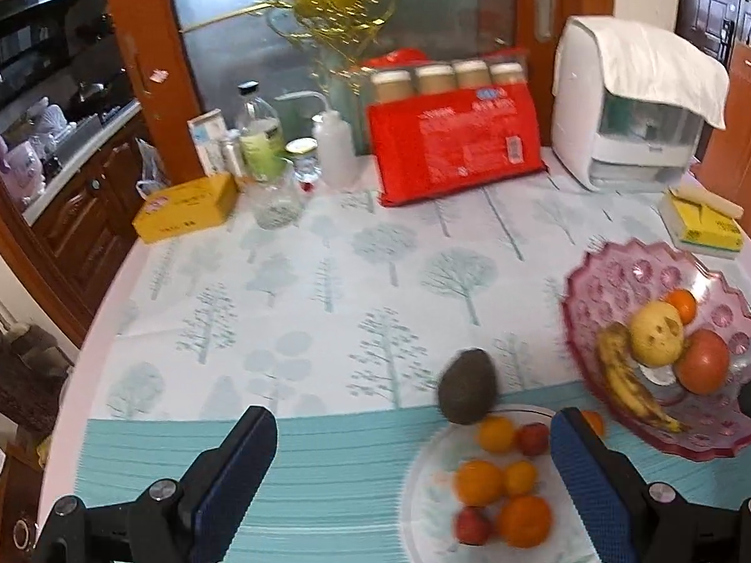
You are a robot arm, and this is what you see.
Question: Find the true width of the avocado at (467, 386).
(a) 0.153 m
(b) 0.075 m
(c) 0.107 m
(d) 0.053 m
Answer: d

Question: Guess how far the tree-print cloth at (332, 321) is from the lens.
(a) 0.437 m
(b) 0.921 m
Answer: a

Question: What's the range from the camera to the white appliance at (637, 93)?
(a) 0.655 m
(b) 0.408 m
Answer: b

Question: Checking: how far is the tree-print cloth at (332, 321) from the white appliance at (637, 93)?
(a) 1.078 m
(b) 0.522 m
(c) 2.227 m
Answer: b

